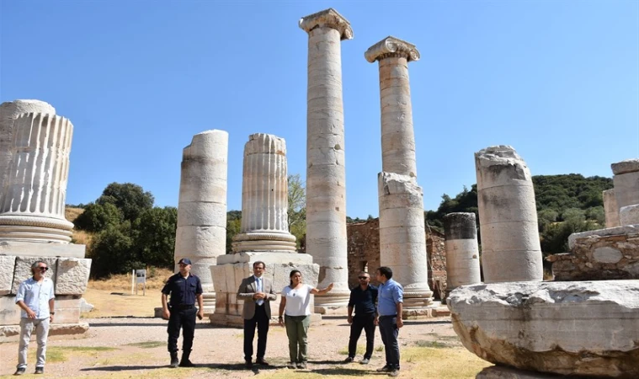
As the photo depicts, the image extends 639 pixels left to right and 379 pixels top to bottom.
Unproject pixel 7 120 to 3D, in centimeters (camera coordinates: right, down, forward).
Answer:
(-973, -217, 1519)

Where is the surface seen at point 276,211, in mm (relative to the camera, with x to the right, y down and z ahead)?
(-1092, 567, 12382)

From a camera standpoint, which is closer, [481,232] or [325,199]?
[481,232]

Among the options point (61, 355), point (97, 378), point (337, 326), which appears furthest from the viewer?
point (337, 326)

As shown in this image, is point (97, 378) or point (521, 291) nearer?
point (521, 291)

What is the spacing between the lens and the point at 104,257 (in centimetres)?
3764

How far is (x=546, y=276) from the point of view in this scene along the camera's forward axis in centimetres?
2982

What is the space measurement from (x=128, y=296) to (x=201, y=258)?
1274 centimetres

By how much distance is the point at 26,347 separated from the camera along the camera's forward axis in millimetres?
6188

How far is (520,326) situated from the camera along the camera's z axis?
4.04 m

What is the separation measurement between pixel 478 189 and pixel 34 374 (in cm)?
963

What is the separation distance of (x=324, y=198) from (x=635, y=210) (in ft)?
33.8

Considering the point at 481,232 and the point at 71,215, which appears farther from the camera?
the point at 71,215

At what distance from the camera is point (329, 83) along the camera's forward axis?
17.8 meters

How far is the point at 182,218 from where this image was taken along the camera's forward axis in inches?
575

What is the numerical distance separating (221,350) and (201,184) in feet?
24.1

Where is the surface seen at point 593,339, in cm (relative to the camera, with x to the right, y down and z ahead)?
(208, 114, 371)

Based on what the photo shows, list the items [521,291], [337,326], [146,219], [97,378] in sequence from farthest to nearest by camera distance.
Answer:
1. [146,219]
2. [337,326]
3. [97,378]
4. [521,291]

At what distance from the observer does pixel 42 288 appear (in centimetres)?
640

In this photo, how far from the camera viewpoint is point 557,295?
395cm

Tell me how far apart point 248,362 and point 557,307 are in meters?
4.23

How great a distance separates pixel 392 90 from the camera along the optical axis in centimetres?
2069

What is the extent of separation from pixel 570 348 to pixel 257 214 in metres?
9.20
